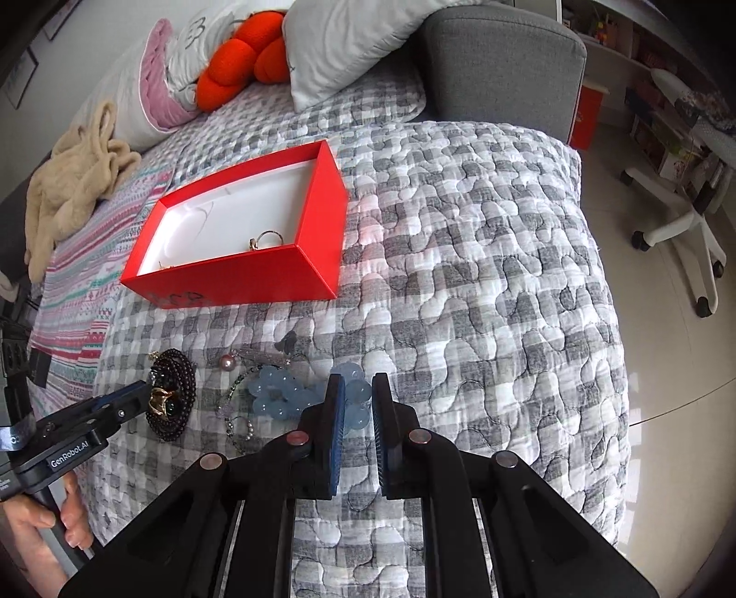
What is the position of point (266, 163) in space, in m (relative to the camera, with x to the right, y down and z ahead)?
(-0.069, -0.108, 0.180)

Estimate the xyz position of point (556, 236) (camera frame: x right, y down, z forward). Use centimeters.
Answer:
(13.9, -5.2, 15.9)

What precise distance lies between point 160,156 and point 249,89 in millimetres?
297

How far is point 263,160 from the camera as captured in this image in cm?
17.8

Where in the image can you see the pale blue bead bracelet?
(285, 396)

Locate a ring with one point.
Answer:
(268,238)

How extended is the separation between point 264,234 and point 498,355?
6.20 inches

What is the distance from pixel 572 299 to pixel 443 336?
3.58 inches

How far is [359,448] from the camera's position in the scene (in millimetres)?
136

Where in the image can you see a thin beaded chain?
(236, 414)

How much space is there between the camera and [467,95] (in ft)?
0.76

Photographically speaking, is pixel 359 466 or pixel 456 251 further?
pixel 456 251

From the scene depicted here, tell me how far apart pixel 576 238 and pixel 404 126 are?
0.665 ft

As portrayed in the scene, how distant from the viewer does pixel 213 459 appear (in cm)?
6.2

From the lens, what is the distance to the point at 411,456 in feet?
0.23

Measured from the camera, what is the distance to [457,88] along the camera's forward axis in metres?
0.23

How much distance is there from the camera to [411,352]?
0.502 feet

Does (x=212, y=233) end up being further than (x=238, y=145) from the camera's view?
No

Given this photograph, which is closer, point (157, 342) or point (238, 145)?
point (157, 342)

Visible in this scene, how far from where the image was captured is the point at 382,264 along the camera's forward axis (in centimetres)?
18.0
